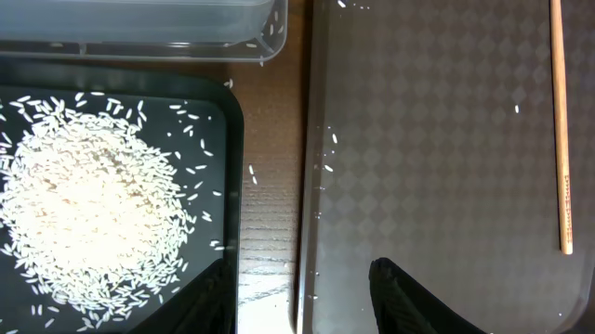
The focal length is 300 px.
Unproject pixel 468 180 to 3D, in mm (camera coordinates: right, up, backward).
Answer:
(136, -10, -243)

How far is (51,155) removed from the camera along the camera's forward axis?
7.06 inches

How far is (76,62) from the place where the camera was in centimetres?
17.7

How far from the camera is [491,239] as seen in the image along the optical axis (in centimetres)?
25.5

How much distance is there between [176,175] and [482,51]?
9.61 inches

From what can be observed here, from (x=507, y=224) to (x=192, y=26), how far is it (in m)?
0.289

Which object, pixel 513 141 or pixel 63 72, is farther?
pixel 513 141

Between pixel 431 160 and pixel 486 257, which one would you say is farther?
pixel 486 257

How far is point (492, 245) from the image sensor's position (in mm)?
256

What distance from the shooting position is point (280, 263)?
8.73 inches

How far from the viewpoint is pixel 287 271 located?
22.4 cm

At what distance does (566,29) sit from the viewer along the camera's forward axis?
24.4cm

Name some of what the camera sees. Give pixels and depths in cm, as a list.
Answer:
- brown tray (419, 139): 23.0 cm
- black tray (228, 125): 19.9 cm
- rice (93, 213): 18.8 cm

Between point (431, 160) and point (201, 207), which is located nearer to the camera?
point (201, 207)

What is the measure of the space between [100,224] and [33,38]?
11.5 centimetres

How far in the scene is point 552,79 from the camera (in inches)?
9.75

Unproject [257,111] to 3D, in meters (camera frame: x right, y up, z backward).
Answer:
(-0.029, 0.038, -0.205)

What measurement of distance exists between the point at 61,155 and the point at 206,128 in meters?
0.087
